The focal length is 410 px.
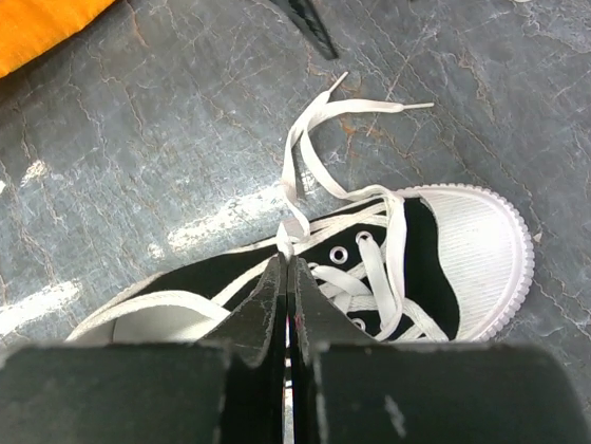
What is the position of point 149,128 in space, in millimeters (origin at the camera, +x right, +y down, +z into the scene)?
(-106, -68, 297)

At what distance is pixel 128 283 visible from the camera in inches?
11.25

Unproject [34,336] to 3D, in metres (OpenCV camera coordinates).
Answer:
(-0.188, 0.082, 0.296)

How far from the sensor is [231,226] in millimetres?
275

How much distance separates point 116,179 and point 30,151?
82mm

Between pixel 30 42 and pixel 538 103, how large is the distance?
0.34 m

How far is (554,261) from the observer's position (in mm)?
234

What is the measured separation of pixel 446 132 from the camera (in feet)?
0.83

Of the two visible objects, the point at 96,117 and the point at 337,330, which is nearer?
the point at 337,330

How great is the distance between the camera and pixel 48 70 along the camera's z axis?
323 millimetres

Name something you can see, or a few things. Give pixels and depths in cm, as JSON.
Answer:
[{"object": "shoe", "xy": [423, 264], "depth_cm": 21.0}]

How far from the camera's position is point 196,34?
29.9 cm

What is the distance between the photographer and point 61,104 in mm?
316

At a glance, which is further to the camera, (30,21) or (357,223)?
(30,21)

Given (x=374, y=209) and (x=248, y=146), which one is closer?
(x=374, y=209)

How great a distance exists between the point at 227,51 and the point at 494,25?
17.8cm

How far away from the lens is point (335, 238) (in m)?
0.21

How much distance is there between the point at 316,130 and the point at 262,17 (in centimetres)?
9.5
